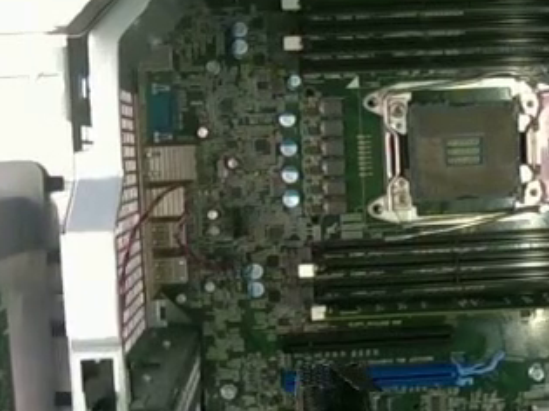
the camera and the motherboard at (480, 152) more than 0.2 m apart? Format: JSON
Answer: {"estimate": true}
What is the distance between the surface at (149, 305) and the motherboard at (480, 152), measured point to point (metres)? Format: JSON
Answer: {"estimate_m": 0.19}
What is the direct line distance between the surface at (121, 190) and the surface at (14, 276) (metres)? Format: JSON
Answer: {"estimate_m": 0.19}
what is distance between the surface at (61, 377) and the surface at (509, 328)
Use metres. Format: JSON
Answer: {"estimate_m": 0.25}
